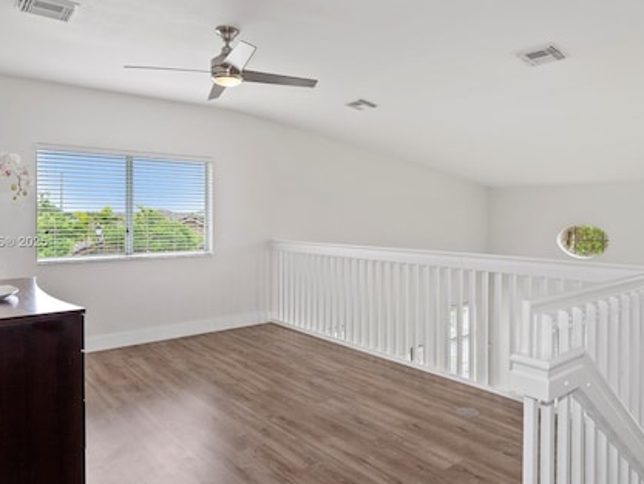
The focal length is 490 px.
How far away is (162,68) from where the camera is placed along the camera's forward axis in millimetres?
3966

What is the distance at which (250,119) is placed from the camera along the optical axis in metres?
5.94

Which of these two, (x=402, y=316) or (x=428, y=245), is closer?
(x=402, y=316)

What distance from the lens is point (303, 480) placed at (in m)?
2.45

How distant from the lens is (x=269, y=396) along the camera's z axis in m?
3.58

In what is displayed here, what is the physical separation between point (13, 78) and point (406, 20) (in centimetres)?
357

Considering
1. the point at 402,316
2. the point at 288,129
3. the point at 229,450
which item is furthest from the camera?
the point at 288,129

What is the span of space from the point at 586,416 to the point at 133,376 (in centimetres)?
345

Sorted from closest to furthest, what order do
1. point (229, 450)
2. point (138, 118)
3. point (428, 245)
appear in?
point (229, 450), point (138, 118), point (428, 245)

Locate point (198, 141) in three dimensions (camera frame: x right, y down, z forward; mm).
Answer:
(-1386, -1134, 5554)

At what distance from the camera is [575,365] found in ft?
5.81

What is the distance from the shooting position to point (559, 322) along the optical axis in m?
1.82

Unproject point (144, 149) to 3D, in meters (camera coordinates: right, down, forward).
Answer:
(-1.86, -0.97, 5.20)

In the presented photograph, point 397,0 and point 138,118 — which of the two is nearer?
point 397,0

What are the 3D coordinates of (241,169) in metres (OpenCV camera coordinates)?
(-0.95, -0.87, 5.86)

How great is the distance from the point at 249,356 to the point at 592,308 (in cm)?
326

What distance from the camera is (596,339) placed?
209 cm

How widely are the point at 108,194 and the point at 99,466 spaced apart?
10.1 feet

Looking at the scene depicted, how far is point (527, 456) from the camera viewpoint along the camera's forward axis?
67.1 inches

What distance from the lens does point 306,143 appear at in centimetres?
644

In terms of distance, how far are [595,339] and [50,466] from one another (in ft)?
7.69

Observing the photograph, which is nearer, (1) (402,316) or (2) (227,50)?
(2) (227,50)

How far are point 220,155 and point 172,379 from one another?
2718mm
